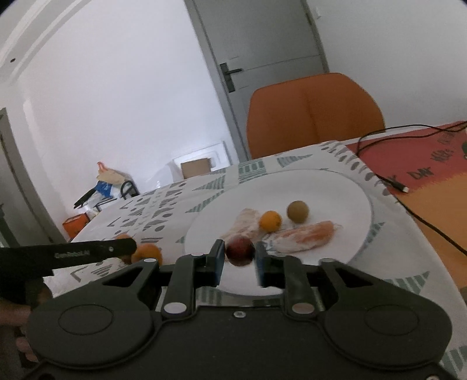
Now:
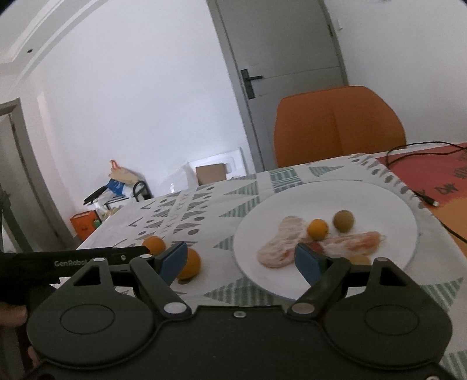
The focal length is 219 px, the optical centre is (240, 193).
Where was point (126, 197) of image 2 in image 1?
[114, 198]
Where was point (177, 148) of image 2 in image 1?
[162, 145]
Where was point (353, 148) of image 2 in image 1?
[329, 135]
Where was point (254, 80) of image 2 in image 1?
[234, 73]
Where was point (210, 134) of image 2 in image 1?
[193, 129]
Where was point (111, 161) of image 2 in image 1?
[98, 163]
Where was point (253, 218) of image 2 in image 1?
[209, 212]
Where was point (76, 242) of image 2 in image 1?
hidden
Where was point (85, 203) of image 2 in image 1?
[75, 207]
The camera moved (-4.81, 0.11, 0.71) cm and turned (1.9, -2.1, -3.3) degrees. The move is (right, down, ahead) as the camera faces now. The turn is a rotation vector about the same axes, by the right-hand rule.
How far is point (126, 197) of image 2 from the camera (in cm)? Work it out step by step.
In image 1: (114, 198)
Lens distortion: too large to triangulate
Estimated depth ≈ 168.4 cm
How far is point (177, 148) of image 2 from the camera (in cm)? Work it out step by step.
In image 1: (162, 145)
Lens distortion: too large to triangulate
Estimated depth ≈ 170.6 cm
